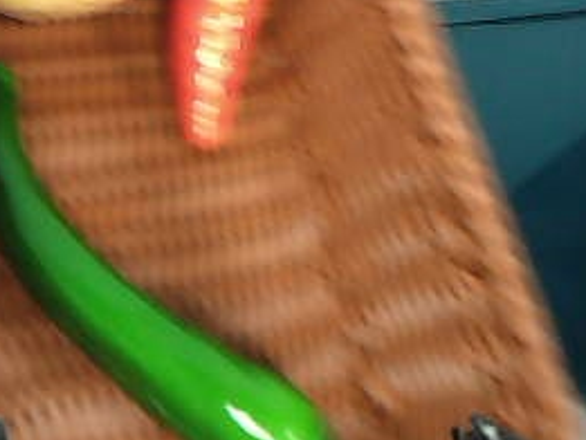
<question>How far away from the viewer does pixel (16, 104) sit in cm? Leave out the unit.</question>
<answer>33.7</answer>
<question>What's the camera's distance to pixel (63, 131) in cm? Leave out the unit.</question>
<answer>35.0</answer>
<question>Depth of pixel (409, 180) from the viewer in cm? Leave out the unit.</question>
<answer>33.7</answer>
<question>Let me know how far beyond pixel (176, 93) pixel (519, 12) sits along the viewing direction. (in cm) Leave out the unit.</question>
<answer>8.0</answer>
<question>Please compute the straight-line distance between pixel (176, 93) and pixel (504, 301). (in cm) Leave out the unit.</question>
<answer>13.4</answer>
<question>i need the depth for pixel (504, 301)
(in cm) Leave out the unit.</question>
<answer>31.4</answer>
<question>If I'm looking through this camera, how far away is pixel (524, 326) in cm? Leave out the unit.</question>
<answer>31.1</answer>
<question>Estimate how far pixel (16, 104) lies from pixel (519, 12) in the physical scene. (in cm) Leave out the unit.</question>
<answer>21.9</answer>
